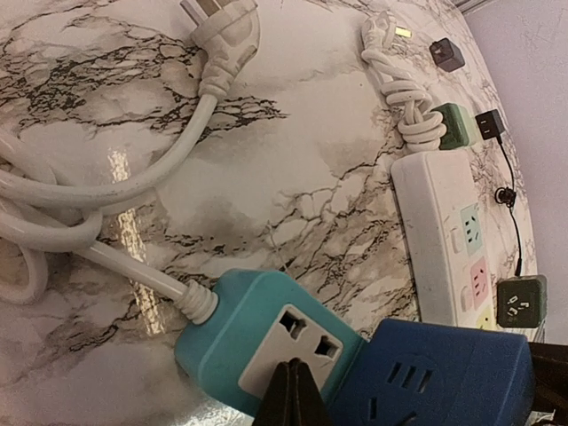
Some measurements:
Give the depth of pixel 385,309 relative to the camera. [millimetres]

Approximately 171 millimetres.

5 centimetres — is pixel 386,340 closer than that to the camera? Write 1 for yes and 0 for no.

0

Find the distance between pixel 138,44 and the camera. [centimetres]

The camera is 11.1 centimetres from pixel 138,44.

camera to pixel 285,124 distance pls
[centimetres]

Close to 15.0 centimetres.

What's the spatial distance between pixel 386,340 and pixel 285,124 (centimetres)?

My estimate is 11.2 centimetres.

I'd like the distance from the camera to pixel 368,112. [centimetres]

Its depth is about 19.2 centimetres.

